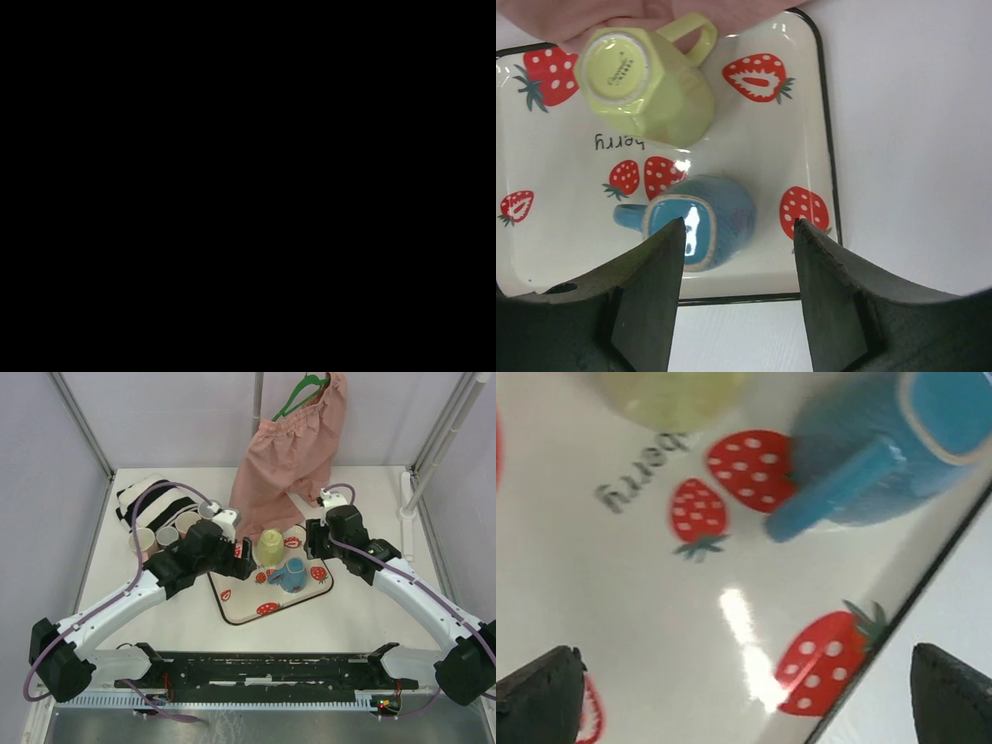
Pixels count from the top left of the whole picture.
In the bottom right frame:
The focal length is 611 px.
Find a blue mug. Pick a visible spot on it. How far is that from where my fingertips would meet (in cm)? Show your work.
Where the fingertips would meet: pixel (744, 657), depth ≈ 14.9 cm
Blue mug: pixel (892, 432), depth ≈ 25.5 cm
Ahead = object depth - fingertip depth = 25.5 - 14.9 = 10.6 cm
Right of the fingertips ≈ 6.1 cm
Down from the fingertips ≈ -8.1 cm
Distance = √(ahead² + right² + down²) = √(10.6² + 6.1² + (-8.1)²) = 14.7 cm
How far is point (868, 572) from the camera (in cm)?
35.3
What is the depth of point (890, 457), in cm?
25.7
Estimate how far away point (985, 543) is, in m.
0.375
